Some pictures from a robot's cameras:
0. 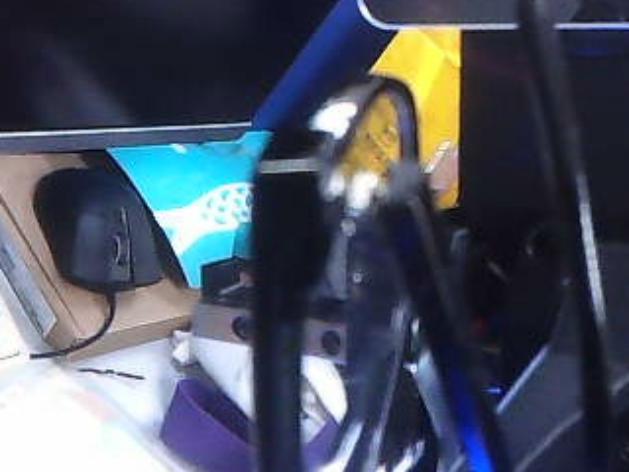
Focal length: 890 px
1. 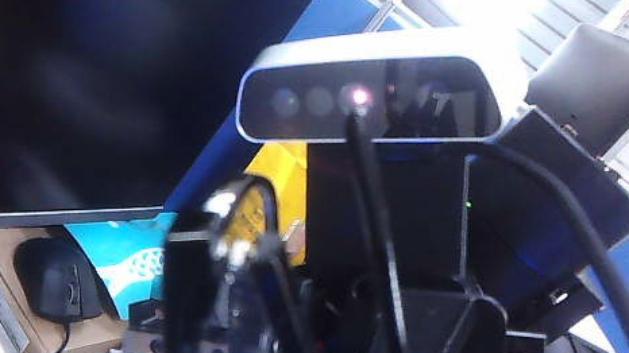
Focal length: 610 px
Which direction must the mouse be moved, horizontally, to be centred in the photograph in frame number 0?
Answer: Right
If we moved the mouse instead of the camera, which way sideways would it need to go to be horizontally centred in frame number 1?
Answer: Right
